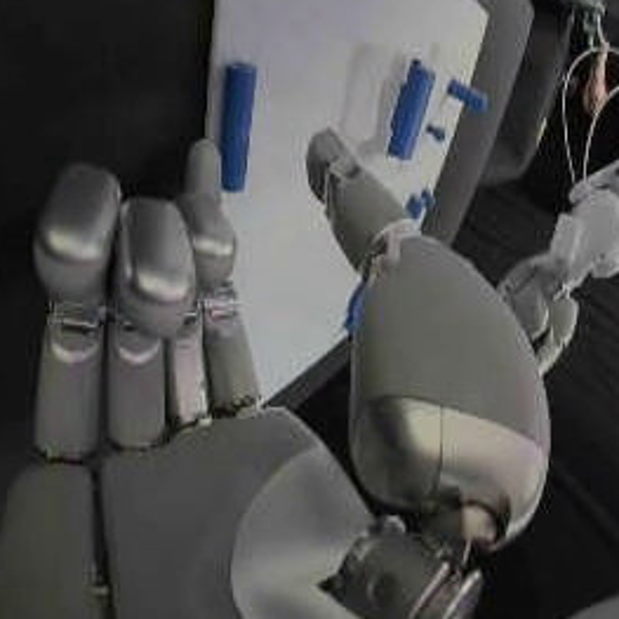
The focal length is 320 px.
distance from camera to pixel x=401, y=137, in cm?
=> 22.5
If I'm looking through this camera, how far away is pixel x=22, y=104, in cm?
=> 7.0
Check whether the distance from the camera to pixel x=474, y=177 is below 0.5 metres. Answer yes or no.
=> no
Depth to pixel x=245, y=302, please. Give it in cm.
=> 23.4
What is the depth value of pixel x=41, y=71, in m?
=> 0.069
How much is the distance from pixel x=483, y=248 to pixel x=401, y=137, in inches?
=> 71.5
